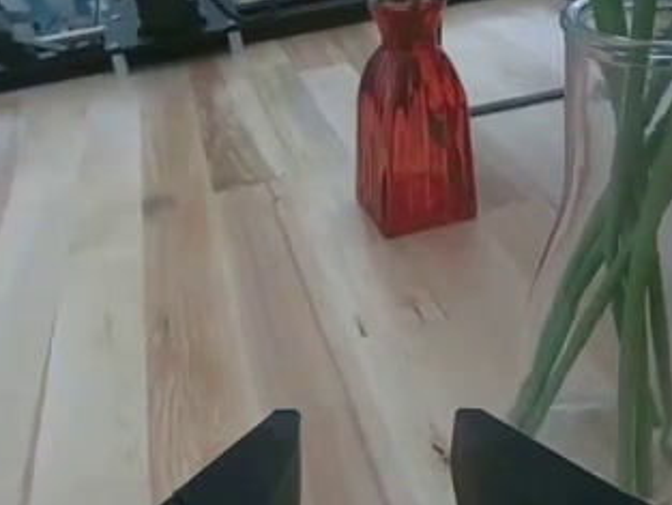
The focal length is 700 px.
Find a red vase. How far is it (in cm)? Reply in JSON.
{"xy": [417, 181], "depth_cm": 34.8}
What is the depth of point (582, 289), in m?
0.195
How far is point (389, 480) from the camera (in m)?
0.239
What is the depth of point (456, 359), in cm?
28.2
